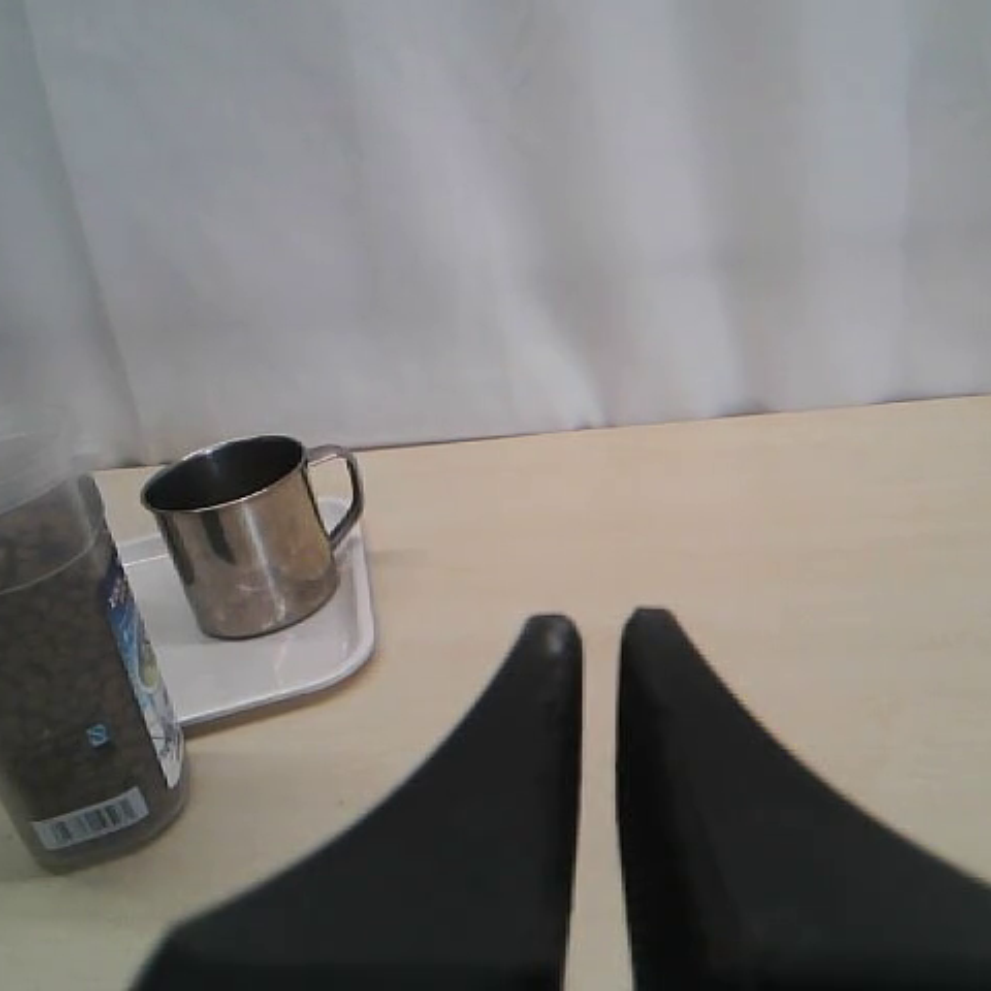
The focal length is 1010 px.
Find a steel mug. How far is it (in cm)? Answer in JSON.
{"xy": [232, 506], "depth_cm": 52.3}
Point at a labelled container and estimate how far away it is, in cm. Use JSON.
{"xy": [21, 618], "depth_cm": 36.9}
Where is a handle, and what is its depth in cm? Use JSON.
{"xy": [329, 453], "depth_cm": 62.9}
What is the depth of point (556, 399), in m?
0.775
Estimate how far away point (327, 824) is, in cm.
42.3
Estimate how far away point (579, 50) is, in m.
0.659
